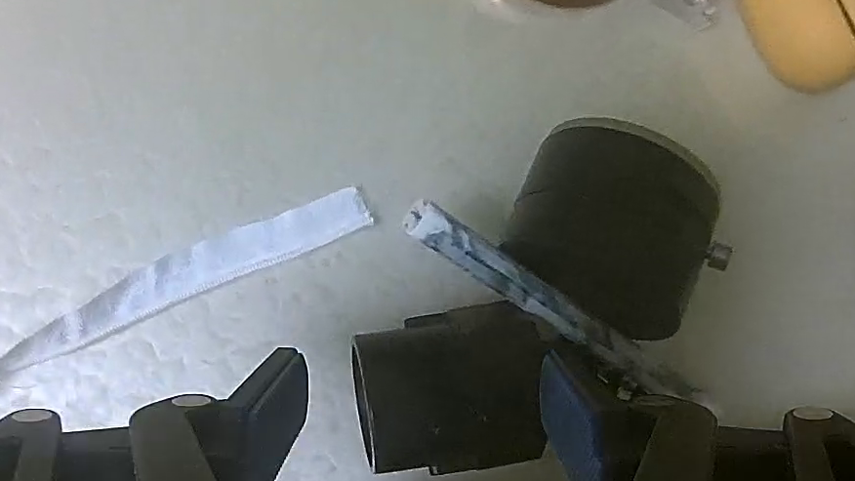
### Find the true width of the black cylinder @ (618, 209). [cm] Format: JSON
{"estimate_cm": 5.6}

